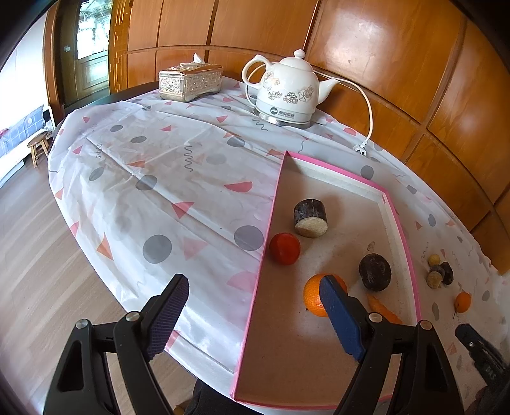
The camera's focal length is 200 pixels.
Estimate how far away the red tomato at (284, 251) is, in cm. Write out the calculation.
Actual span ~ 2.9 cm
Endpoints: (284, 232), (284, 264)
Apparent span = 264 - 232 = 32 px
Distance from the camera = focal length * actual span / apparent span = 200 * 2.9 / 32 = 18.1 cm
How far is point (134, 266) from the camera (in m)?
0.16
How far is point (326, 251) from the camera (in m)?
0.20
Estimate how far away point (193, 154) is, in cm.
27.7
